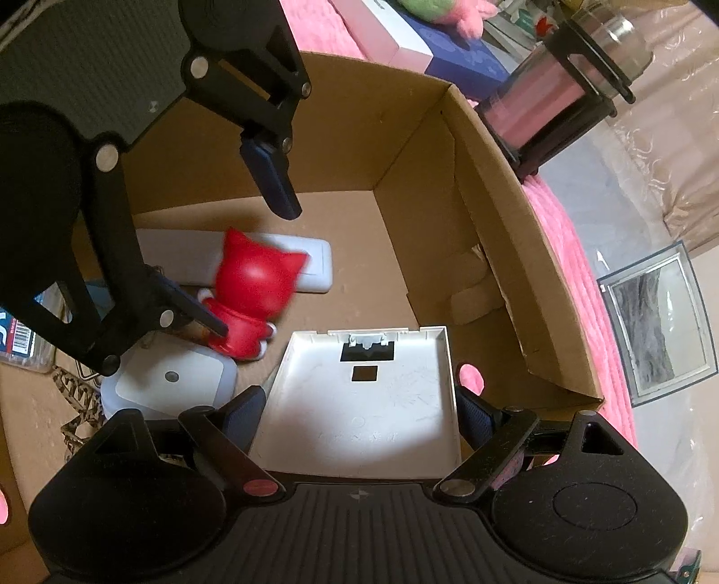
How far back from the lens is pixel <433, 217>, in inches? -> Approx. 7.8 inches.
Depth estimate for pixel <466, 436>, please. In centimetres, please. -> Approx. 10.8 centimetres.
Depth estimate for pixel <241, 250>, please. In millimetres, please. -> Approx. 161 millimetres.
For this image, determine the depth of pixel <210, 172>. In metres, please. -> Approx. 0.189 metres.
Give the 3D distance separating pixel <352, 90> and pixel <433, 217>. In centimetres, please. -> Approx. 9.1 centimetres.
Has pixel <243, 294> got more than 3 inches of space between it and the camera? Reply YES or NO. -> YES.
